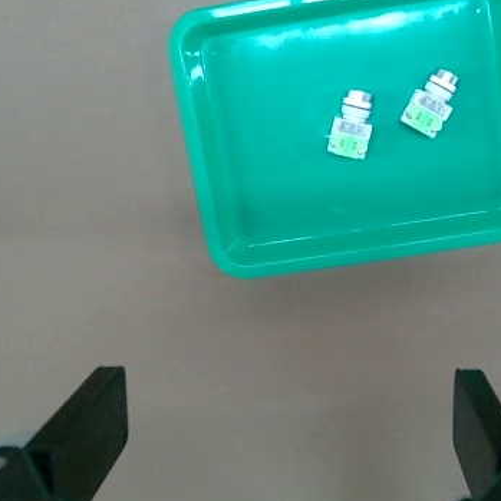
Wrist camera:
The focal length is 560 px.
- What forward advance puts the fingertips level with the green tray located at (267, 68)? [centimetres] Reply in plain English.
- Projected onto the approach axis, the distance from the fingertips to the green tray located at (267, 68) comes to 39.5 cm.
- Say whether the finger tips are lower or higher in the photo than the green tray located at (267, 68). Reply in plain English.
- The finger tips are lower in the photo.
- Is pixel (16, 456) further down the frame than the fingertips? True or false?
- True.
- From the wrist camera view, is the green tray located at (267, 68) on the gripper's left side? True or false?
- true
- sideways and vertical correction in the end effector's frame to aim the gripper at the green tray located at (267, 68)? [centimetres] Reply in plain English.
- The in-plane displacement from the gripper axis to the green tray located at (267, 68) amounts to 4.9 cm left and 12.9 cm up.
